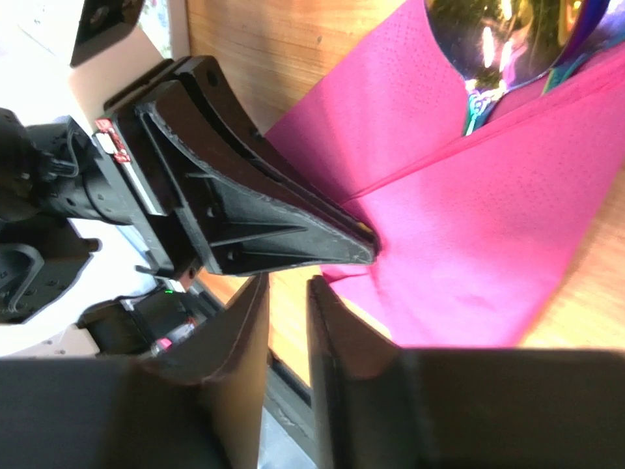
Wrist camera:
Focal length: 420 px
[request] What's the depth of the spot at pixel (x=261, y=105) in this frame? Give it in cm.
[reply] The camera is separated from the spot at pixel (x=261, y=105) by 22.9 centimeters.
[request] Does the gold spoon bowl near (x=485, y=27) sit beyond the 20 centimeters mark from the camera? Write 1 for yes and 0 for no.
[reply] 0
[request] Checking: how far is the gold spoon bowl near (x=485, y=27) from the spot at pixel (x=16, y=312)? Give it in cm.
[reply] The distance from the gold spoon bowl near (x=485, y=27) to the spot at pixel (x=16, y=312) is 28.5 centimeters.
[request] Could you estimate how far the spot at pixel (x=155, y=60) is from the camera? Give it in cm.
[reply] The distance from the camera to the spot at pixel (x=155, y=60) is 18.8 centimeters.
[request] Tell me the distance from the camera to the spot at pixel (x=576, y=309). Give it in cm.
[reply] The distance from the camera to the spot at pixel (x=576, y=309) is 14.9 centimeters.
[request] How far from the camera would you say the spot at pixel (x=506, y=329) is? Give it in cm.
[reply] The spot at pixel (x=506, y=329) appears at a camera distance of 17.6 centimeters.
[request] If I'm looking through this camera, how far away is the spot at pixel (x=146, y=113)? Give it in cm.
[reply] The spot at pixel (x=146, y=113) is at a depth of 16.4 centimeters.
[request] Which one is more distant from the lens: the spot at pixel (x=16, y=312) or the spot at pixel (x=403, y=61)?
[reply] Of the two, the spot at pixel (x=16, y=312) and the spot at pixel (x=403, y=61), the farther is the spot at pixel (x=16, y=312).
